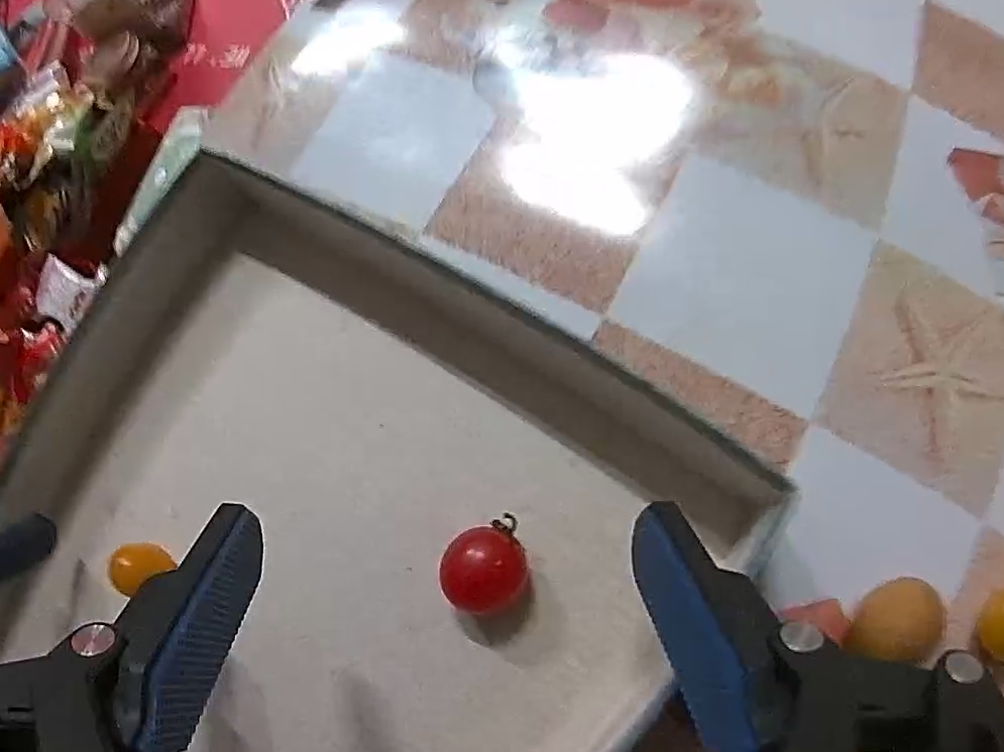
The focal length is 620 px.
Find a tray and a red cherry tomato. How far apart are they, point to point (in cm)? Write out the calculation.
Tray: pixel (271, 355), depth: about 20.0 cm
Red cherry tomato: pixel (485, 559), depth: about 14.2 cm
Offset across the image: about 8.3 cm
Depth offset = 20.0 - 14.2 = 5.8 cm
Total distance = sqrt(offset across the image^2 + depth offset^2) = sqrt(8.3^2 + 5.8^2) = 10.1 cm
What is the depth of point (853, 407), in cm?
14.3
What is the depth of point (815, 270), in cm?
15.6
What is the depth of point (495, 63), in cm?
21.1
